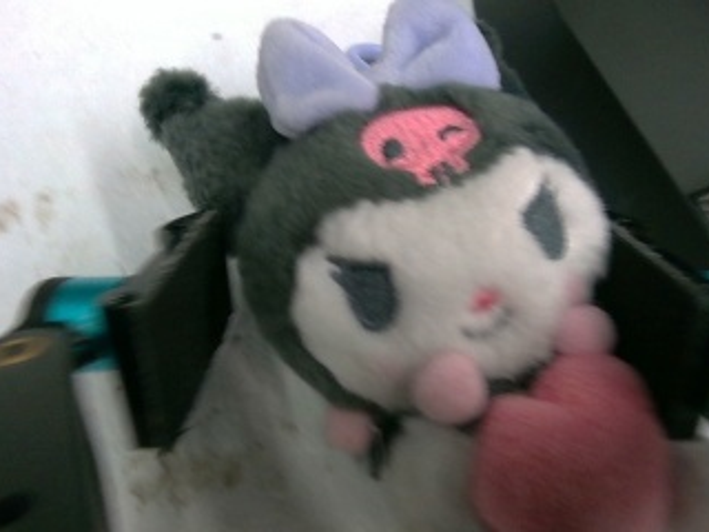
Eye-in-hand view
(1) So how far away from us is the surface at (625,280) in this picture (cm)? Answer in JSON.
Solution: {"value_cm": 7.2}
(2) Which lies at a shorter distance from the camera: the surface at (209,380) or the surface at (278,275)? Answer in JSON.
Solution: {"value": "surface at (278,275)"}
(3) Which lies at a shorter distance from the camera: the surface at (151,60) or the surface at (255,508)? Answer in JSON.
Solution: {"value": "surface at (255,508)"}
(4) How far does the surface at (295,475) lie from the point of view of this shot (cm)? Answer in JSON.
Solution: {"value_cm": 9.6}
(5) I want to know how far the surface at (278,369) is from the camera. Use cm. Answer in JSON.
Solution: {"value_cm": 10.2}
